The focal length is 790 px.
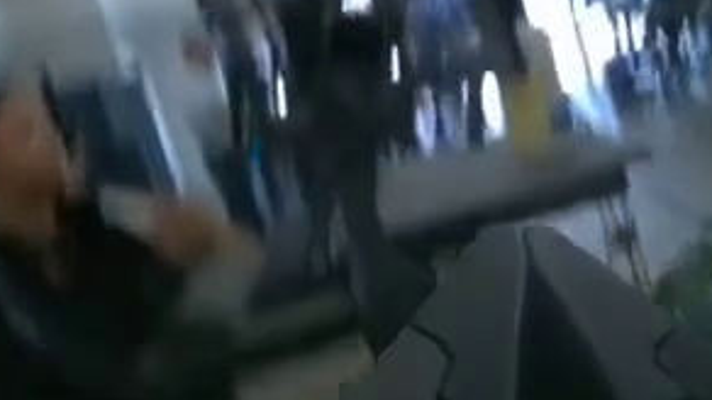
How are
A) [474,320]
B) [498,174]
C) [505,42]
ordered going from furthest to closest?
1. [498,174]
2. [505,42]
3. [474,320]

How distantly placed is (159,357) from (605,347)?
1118mm

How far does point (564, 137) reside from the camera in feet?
4.094

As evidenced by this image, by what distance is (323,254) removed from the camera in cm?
130.1

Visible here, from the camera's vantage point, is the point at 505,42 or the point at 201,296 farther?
the point at 201,296

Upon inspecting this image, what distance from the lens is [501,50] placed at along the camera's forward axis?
1.069 metres

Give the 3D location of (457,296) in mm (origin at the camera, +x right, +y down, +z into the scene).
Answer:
(11, 10, 82)

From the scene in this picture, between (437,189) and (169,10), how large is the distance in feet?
12.061

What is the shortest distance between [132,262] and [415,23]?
60.0 centimetres

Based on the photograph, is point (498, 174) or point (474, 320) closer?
point (474, 320)

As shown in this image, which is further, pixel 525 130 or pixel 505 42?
pixel 525 130

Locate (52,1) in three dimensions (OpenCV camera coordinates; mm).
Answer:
(-1599, -1066, 4333)

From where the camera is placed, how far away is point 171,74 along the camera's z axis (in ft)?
14.951

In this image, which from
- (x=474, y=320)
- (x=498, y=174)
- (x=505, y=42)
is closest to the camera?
(x=474, y=320)

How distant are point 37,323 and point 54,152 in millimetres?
615

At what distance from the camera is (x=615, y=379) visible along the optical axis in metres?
0.066

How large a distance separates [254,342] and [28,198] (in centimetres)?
44.0

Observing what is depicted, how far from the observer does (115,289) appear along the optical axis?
1267mm

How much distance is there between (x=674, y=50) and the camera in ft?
15.639

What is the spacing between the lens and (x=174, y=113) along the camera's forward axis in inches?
177.30

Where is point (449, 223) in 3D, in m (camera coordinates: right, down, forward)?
(0.132, 0.031, 1.085)

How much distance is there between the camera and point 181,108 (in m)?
4.520

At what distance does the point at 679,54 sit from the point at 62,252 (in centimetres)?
440.6
